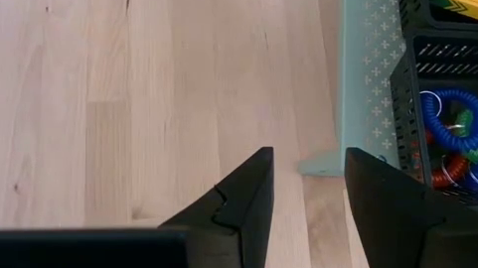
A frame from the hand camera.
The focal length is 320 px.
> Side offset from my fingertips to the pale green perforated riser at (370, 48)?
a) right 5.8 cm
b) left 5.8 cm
a
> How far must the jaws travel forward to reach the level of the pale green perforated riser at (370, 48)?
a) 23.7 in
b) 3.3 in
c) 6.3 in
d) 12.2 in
c
